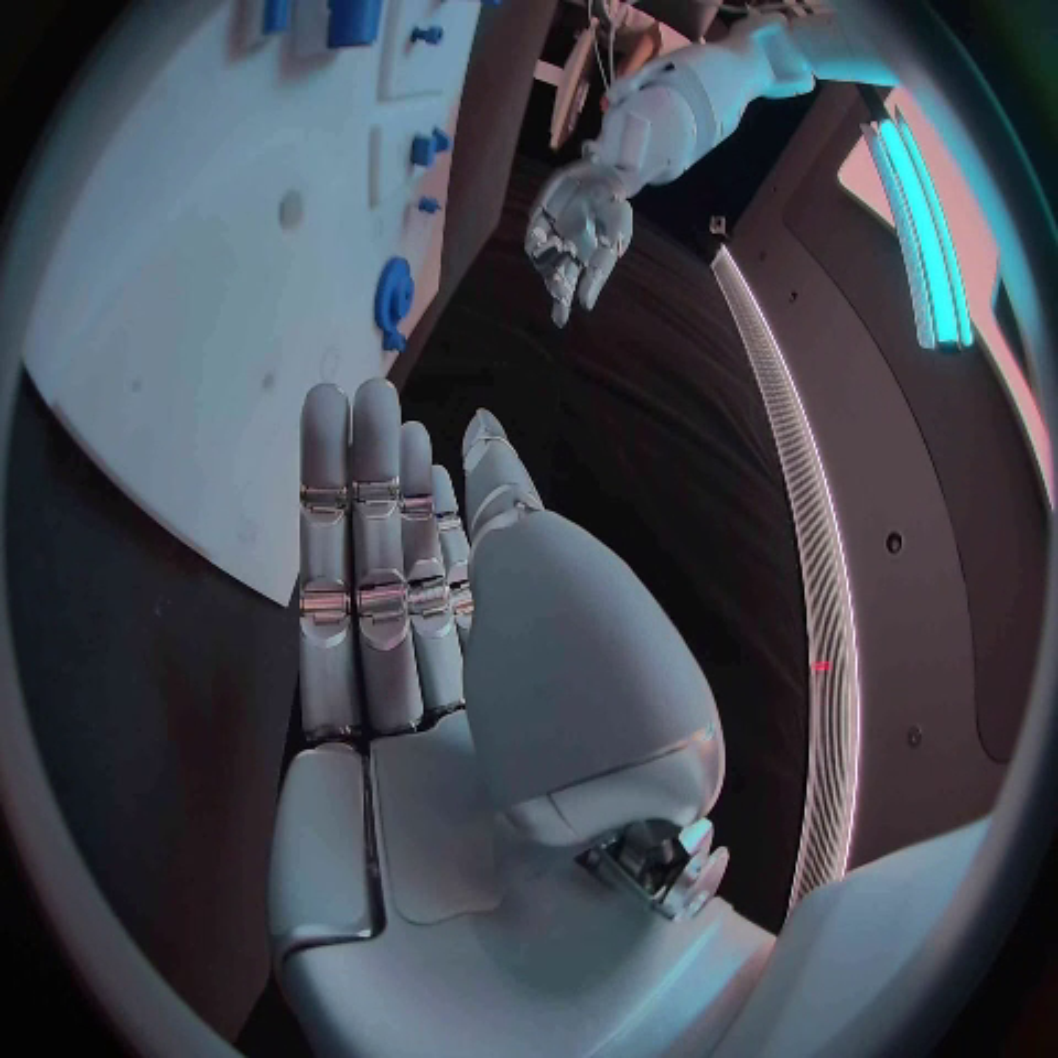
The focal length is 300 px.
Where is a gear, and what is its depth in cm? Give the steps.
Pixel: (393, 298)
Opposite edges: (394, 258), (394, 349)
Size in the image = 349 - 258 = 91 px
Physical size ≈ 7.6 cm
Distance = focal length × physical size / size in the image = 300 × 7.6 / 91 = 25.1 cm
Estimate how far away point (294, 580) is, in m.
0.221
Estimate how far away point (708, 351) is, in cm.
144.1
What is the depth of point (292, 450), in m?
0.177
